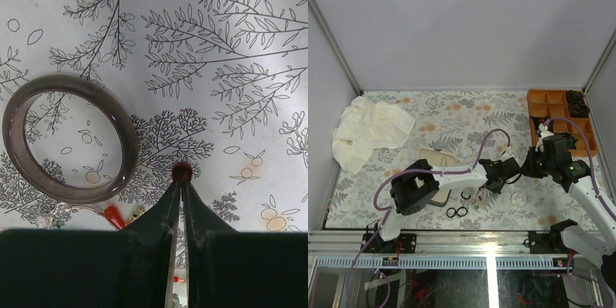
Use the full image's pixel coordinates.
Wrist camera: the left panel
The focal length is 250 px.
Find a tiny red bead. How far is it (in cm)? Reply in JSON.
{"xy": [182, 169], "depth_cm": 14.9}
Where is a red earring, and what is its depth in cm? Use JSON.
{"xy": [112, 217], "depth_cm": 16.2}
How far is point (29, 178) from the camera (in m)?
0.15
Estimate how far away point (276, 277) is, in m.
0.03
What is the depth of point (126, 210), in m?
0.17
